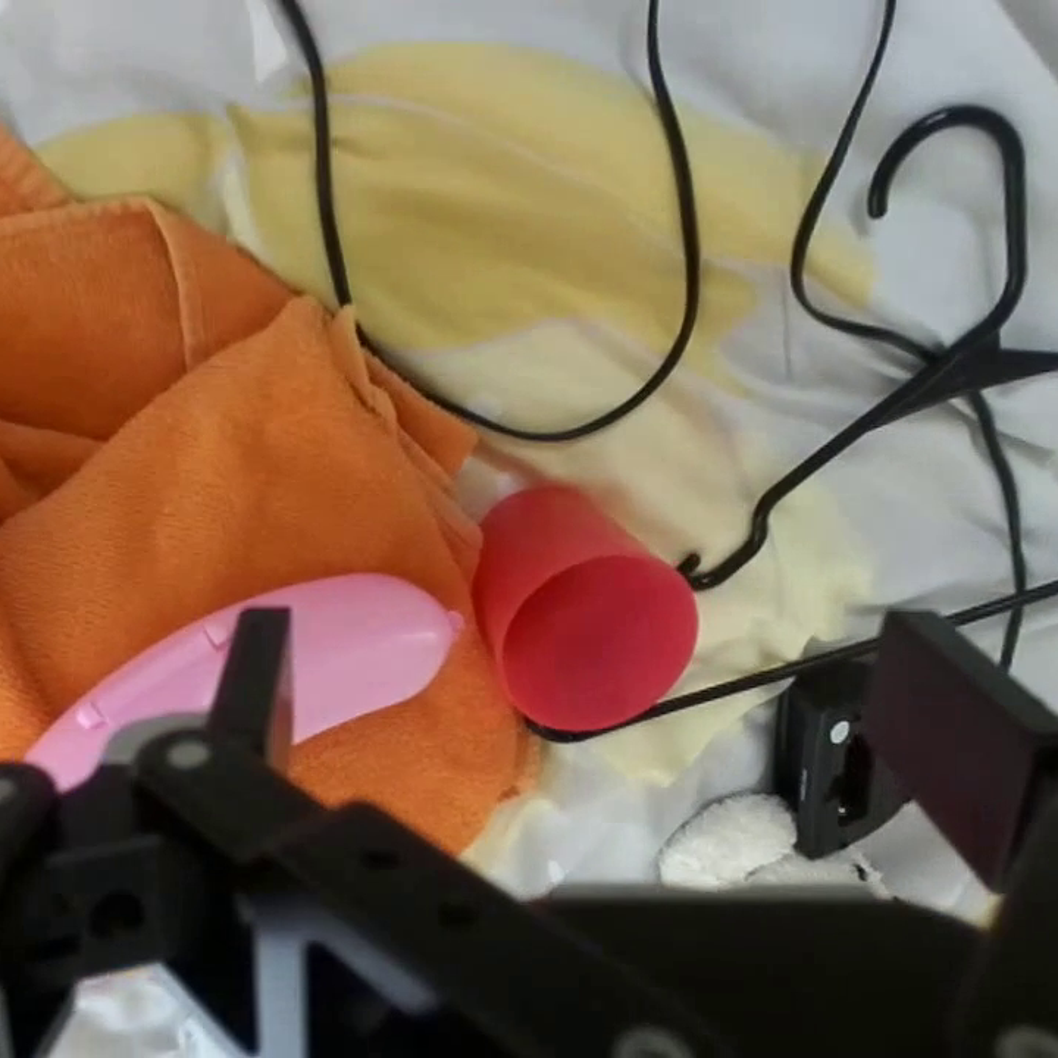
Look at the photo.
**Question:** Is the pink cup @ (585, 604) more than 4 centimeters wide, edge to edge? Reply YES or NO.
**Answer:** YES.

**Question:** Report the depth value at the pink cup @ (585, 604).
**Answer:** From the lens, the pink cup @ (585, 604) is about 39.4 centimeters away.

